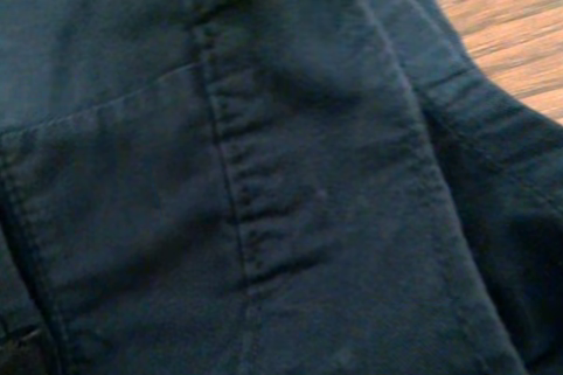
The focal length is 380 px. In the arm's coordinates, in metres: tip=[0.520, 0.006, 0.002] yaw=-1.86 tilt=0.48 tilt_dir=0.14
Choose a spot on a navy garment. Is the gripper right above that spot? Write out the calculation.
Navy garment: pixel (230, 186)
Spot straight below the gripper: (223, 345)
Gap right in the image ≈ -0.001 m
Gap up in the image ≈ 0.041 m
Image right, in the arm's axes = (cos(yaw), sin(yaw)) = (cos(-1.86), sin(-1.86)) = (-0.285, -0.958)
Image up, in the arm's axes = (-sin(yaw), cos(yaw)) = (0.958, -0.285)
Move = gap right × image right + gap up × image up = -0.001 × (-0.285, -0.958) + 0.041 × (0.958, -0.285) = (0.040, -0.011) m
Target = tip + move = (0.520, 0.006) + (0.040, -0.011) = (0.560, -0.005) m
Distance to move = √(0.040² + (-0.011)²) = 0.041 m
Lined up (within 0.02 m)? 0.041 ≥ 0.02, so no
